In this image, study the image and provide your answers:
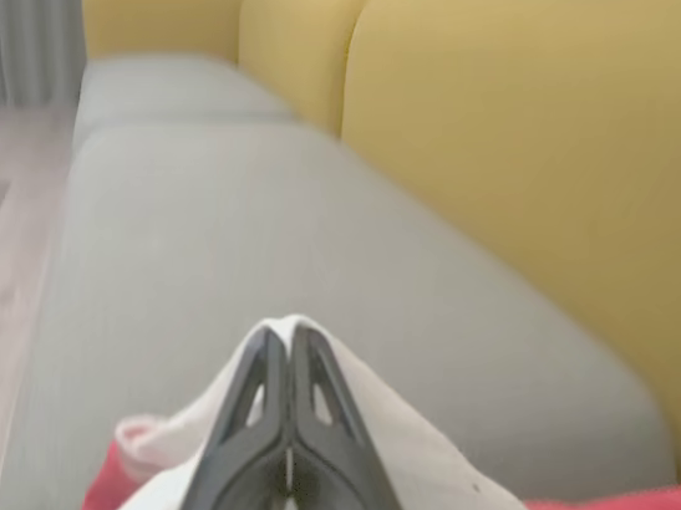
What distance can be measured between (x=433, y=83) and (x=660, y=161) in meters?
0.485

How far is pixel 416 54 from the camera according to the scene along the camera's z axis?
1.079 meters

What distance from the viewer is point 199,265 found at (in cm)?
64.8

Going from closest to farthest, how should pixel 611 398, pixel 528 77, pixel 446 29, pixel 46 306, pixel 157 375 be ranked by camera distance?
pixel 157 375
pixel 611 398
pixel 46 306
pixel 528 77
pixel 446 29

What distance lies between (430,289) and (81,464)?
0.386 m

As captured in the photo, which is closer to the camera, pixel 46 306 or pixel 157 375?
pixel 157 375

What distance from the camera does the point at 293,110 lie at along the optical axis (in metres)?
1.617

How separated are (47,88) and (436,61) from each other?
282.4cm

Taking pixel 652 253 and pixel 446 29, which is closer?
pixel 652 253

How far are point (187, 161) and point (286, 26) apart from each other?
0.939m

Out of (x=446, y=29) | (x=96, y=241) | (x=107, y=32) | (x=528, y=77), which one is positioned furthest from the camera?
(x=107, y=32)

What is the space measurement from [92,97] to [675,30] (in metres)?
1.455

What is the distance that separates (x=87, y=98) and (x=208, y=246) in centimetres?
123.6

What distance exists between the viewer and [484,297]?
65.3 cm

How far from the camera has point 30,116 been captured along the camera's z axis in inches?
112.78

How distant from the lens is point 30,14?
119.05 inches

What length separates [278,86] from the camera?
1895 millimetres

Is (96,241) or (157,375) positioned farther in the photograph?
(96,241)

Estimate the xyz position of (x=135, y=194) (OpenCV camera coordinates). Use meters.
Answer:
(-0.297, -0.088, 0.863)

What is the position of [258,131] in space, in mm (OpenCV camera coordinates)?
(-172, -257, 1272)

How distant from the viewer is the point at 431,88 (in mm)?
1036

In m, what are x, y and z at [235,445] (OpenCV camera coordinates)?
(-0.014, 0.025, 0.078)

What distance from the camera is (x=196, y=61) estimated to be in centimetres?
222.3
